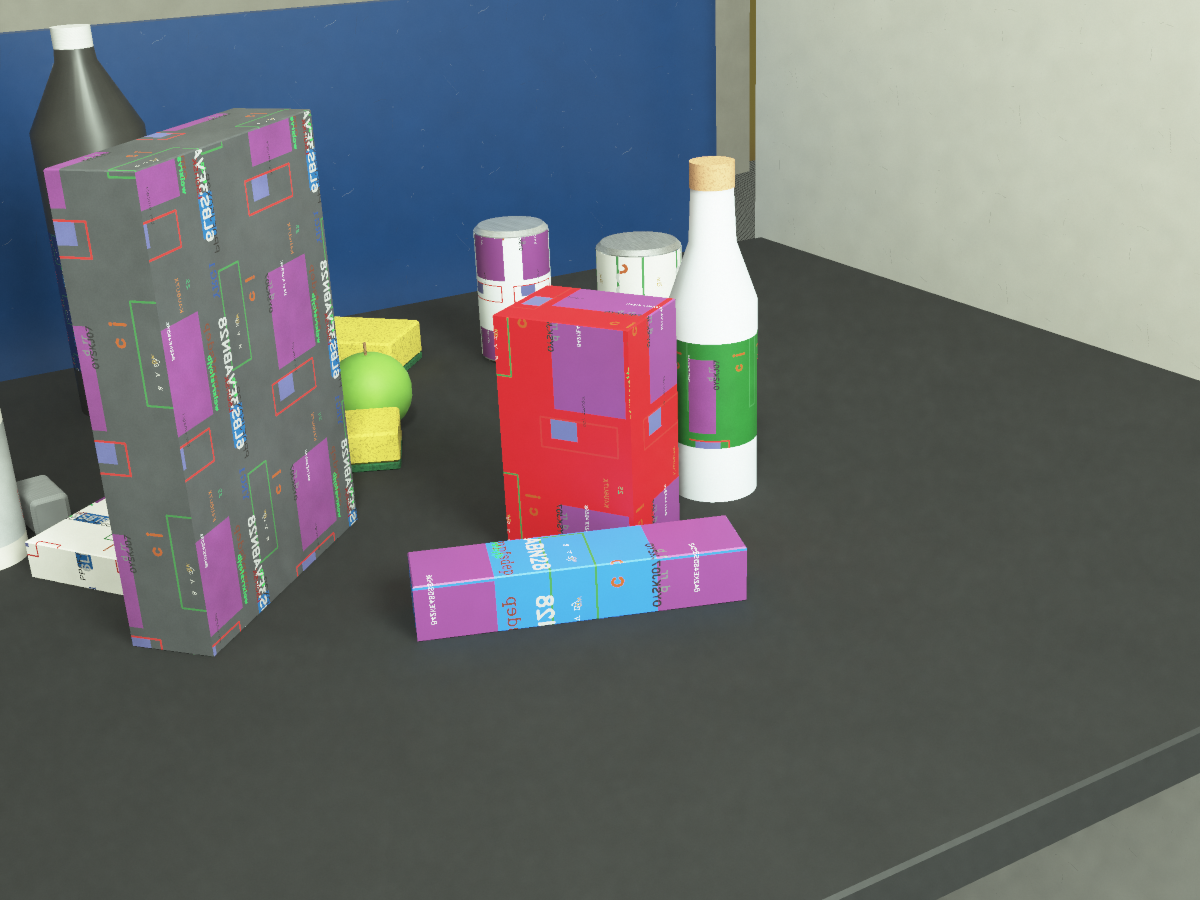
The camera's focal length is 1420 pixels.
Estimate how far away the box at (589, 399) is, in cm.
89.0
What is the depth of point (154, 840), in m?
0.661
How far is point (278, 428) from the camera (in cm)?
86.4
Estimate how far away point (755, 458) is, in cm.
99.4
